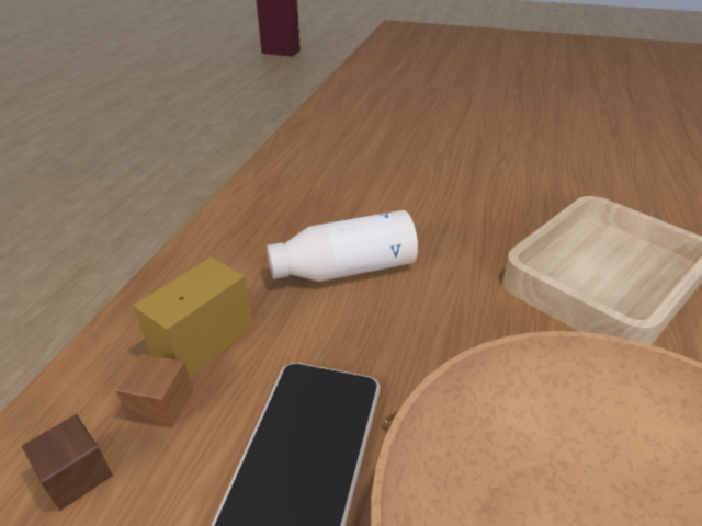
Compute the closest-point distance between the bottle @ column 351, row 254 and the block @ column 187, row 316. approx. 4.0 cm
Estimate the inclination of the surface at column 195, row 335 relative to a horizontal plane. approx. 90 degrees
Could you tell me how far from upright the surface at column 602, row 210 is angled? approx. 0 degrees
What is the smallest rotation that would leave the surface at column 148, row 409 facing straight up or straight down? approx. 90 degrees
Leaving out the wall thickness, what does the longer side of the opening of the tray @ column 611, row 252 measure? approx. 14.2 cm
